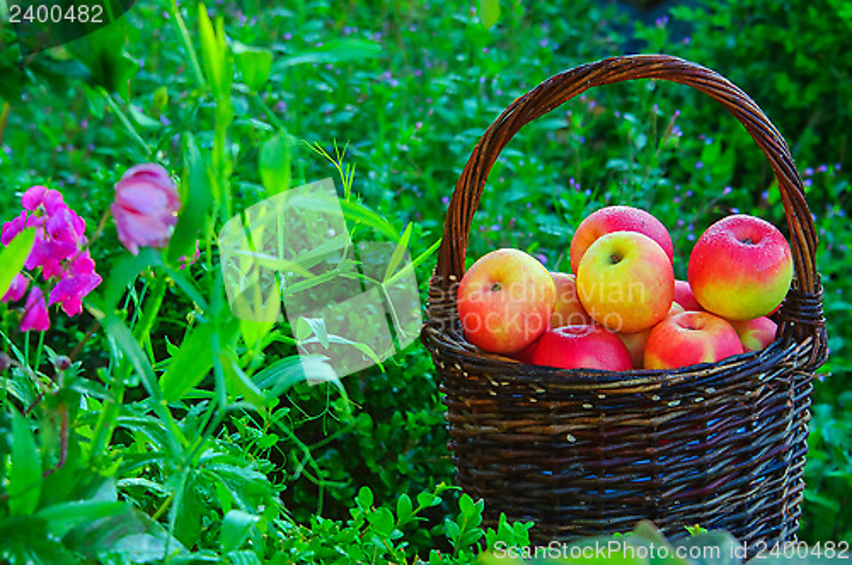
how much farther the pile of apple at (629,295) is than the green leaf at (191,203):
0.279 m.
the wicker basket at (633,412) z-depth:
0.859 m.
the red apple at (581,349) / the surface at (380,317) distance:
0.194 m.
